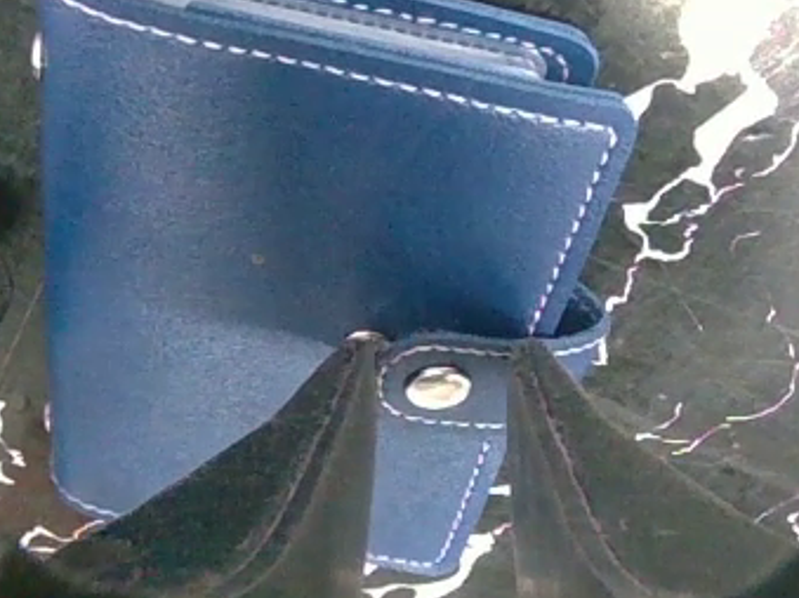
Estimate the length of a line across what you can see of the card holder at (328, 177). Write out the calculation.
Physical size ≈ 8.2 cm
Edges: (44, 208), (601, 310)
Size in pixels = √((601 - 44)² + (310 - 208)²) = 566 px
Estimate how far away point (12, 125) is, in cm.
15.3
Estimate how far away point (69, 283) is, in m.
0.149
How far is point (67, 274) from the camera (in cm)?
14.8
